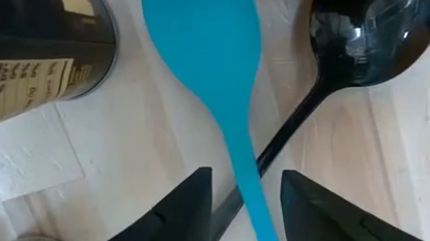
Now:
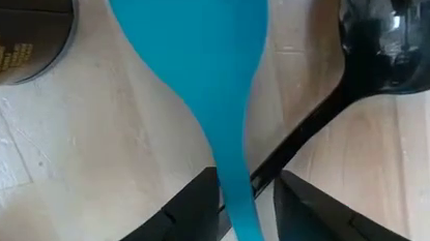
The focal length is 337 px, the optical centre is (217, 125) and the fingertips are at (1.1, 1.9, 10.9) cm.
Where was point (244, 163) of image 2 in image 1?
[249, 147]
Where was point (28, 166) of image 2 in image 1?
[82, 163]
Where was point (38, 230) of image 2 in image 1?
[89, 218]
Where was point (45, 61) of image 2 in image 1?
[97, 79]
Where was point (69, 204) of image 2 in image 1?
[113, 195]
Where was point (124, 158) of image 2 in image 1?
[155, 154]
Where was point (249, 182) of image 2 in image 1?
[255, 164]
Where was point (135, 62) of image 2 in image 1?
[163, 76]
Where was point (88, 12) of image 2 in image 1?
[126, 42]
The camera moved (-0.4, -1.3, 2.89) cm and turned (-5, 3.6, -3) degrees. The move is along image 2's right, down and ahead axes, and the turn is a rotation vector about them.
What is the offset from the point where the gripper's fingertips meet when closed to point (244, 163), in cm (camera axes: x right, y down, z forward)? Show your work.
Same point in image 1: (249, 147)
Lens distortion: small
Without the rotation = (249, 147) rotated by (5, -3.6, 3) degrees = (227, 119)
Disparity in y = 119 - 163 = -44 px
Pixels from centre = 119 - 125 = -6 px
Depth = (focal length · move down - pixels from centre · move ahead) / disparity = (337 · (-1.3) - (-6) · 2.89) / (-44) = (-438.1 - (-17.34)) / (-44) = -420.76 / (-44) = 9.6 cm
Right of the camera = (x - centre x) · depth / focal length = (244 - 217) · 9.6 / 337 = 0.8 cm
Down from the camera = (y - centre y) · depth / focal length = (163 - 125) · 9.6 / 337 = 1.1 cm
From the fingertips = (right, down, depth) - fingertips = (0.8, 1.1, 9.6) - (1.1, 1.9, 10.9) = (-0.3, -0.8, -1.3) cm
Would the fingertips close on that exact spot? maybe
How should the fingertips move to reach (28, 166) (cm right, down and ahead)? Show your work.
Same point in image 1: (82, 163)
Lens distortion: small
Without the rotation = (82, 163) rotated by (5, -3.6, 3) degrees = (56, 126)
Disparity in y = 126 - 166 = -40 px
Pixels from centre = 126 - 125 = 1 px
Depth = (focal length · move down - pixels from centre · move ahead) / disparity = (337 · (-1.3) - 1 · 2.89) / (-40) = (-438.1 - 2.89) / (-40) = -440.99 / (-40) = 11.0 cm
Right of the camera = (x - centre x) · depth / focal length = (28 - 217) · 11.0 / 337 = -6.2 cm
Down from the camera = (y - centre y) · depth / focal length = (166 - 125) · 11.0 / 337 = 1.3 cm
From the fingertips = (right, down, depth) - fingertips = (-6.2, 1.3, 11.0) - (1.1, 1.9, 10.9) = (-7.3, -0.6, 0.1) cm
Would the fingertips close on that exact spot? no
